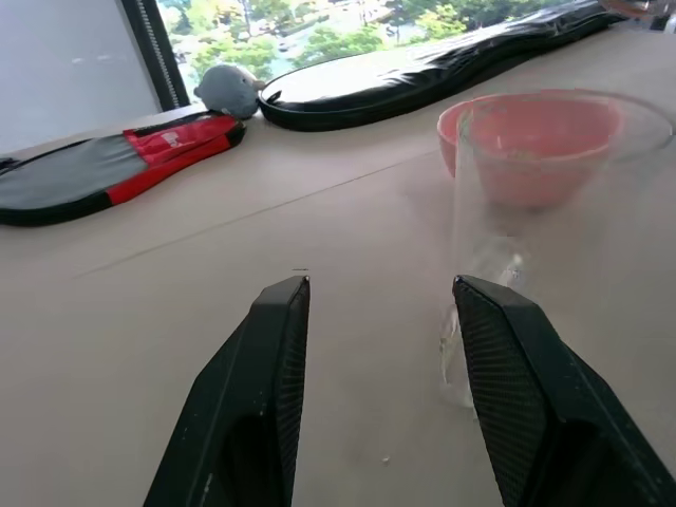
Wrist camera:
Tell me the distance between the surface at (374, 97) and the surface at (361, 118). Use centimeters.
About 3.0 cm.
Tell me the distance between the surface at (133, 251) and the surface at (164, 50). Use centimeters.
About 57.9 cm.
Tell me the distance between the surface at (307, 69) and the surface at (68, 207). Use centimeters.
About 36.5 cm.
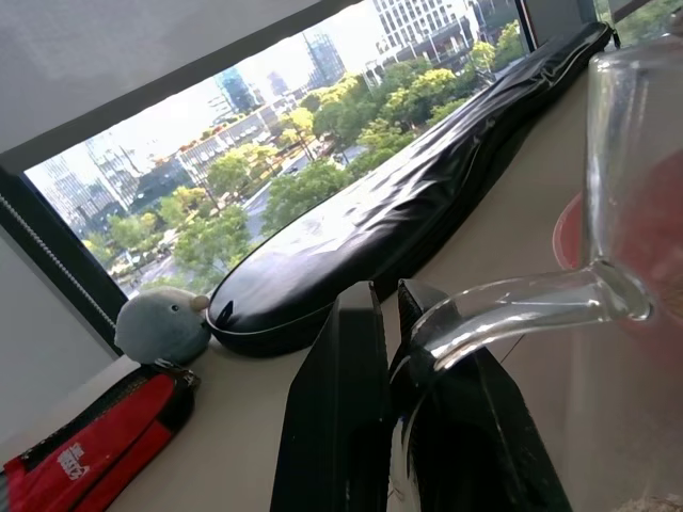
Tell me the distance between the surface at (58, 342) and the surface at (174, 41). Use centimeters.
About 46.8 cm.
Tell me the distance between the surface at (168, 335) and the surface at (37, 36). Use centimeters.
About 48.6 cm.
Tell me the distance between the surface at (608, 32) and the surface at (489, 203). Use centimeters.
About 36.4 cm.
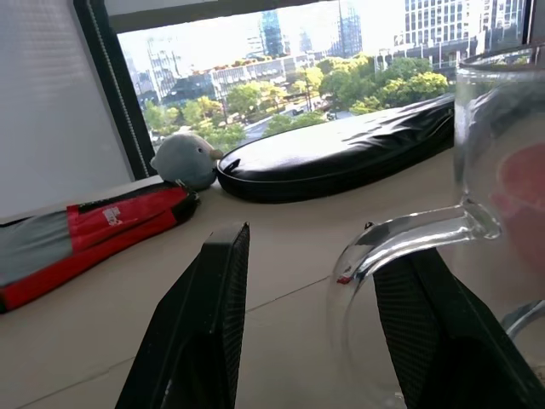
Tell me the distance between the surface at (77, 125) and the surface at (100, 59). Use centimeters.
About 12.6 cm.
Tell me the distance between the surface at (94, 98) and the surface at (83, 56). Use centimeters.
About 7.2 cm.
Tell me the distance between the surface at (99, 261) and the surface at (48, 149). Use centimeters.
About 43.9 cm.
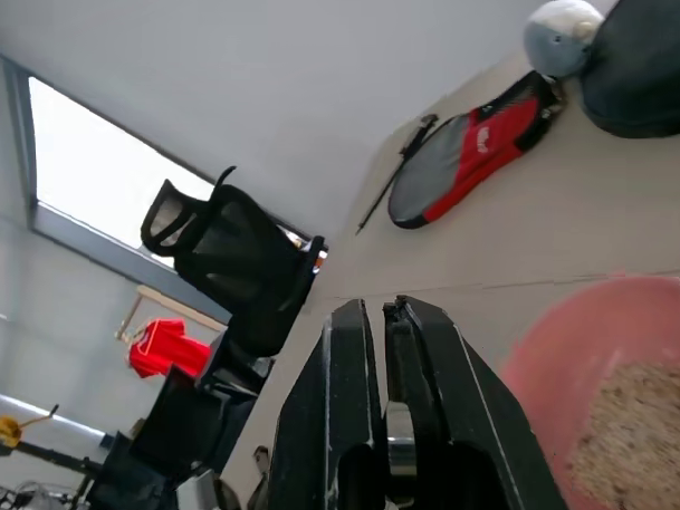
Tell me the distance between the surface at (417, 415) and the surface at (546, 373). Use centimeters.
About 22.1 cm.
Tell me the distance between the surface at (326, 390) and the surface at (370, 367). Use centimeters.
About 0.8 cm.
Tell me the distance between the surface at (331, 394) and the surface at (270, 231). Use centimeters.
About 114.7 cm.
